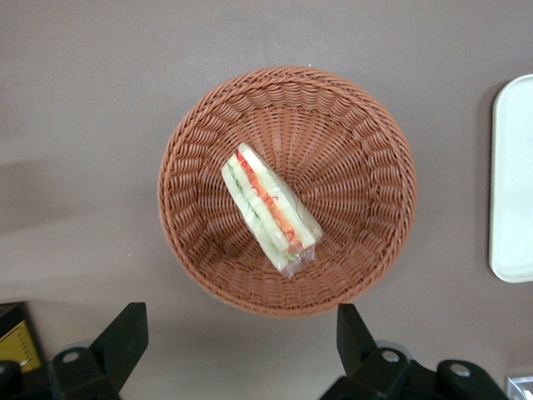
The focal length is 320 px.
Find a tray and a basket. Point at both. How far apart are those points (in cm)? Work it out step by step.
Tray: at (512, 178), depth ≈ 40.7 cm
Basket: at (357, 166), depth ≈ 39.2 cm
Gap in the image plane ≈ 20.2 cm
Depth gap = 40.7 − 39.2 = 1.5 cm
Total distance = √(gap in the image plane² + depth gap²) = √(20.2² + 1.5²) = 20.3 cm
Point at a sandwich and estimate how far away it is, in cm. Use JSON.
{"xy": [271, 208], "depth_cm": 32.4}
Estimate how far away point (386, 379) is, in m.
0.09
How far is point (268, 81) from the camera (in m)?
0.33
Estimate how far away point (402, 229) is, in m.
0.37
